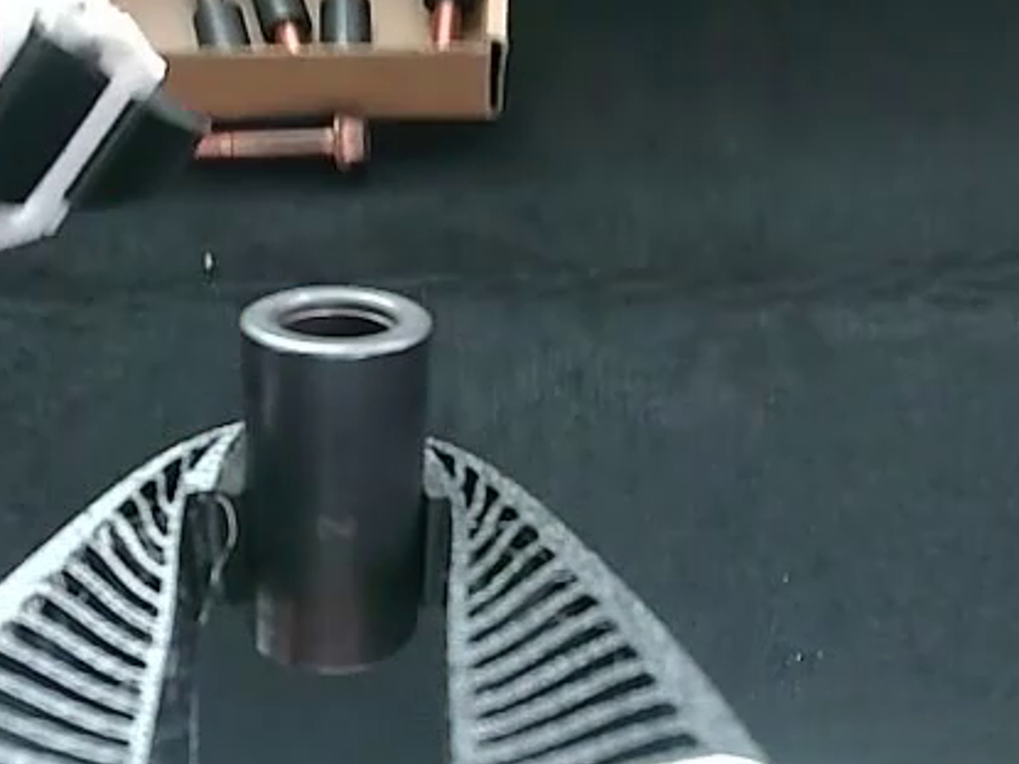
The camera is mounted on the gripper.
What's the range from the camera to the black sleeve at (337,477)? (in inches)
4.5 inches.
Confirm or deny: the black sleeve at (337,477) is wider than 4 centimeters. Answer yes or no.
No.
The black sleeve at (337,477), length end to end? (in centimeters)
4.2 centimeters.
